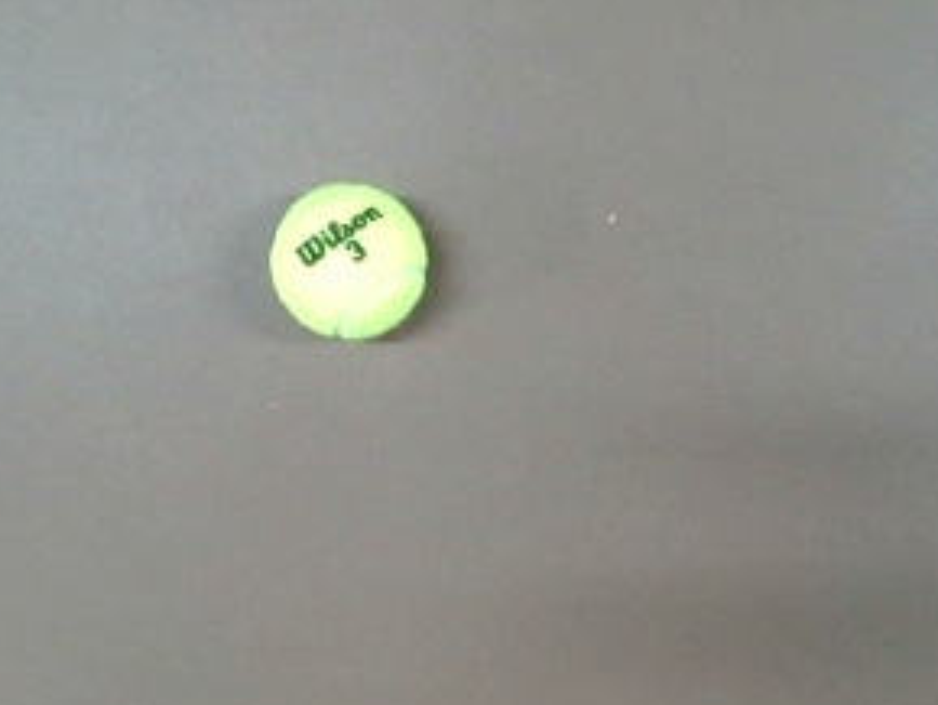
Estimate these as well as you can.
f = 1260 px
How much is the width of the ball at column 352, row 251 (cm)?
6.7 cm

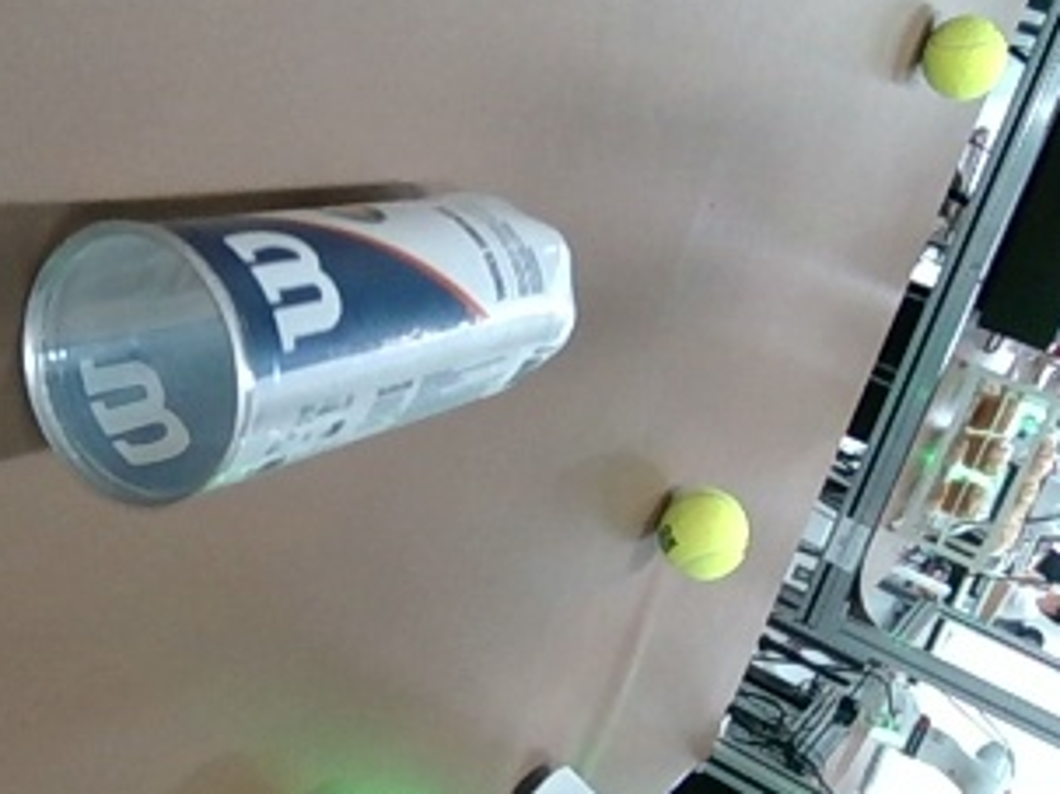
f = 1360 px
How much is the width of the can at column 201, row 355 (cm)?
7.2 cm

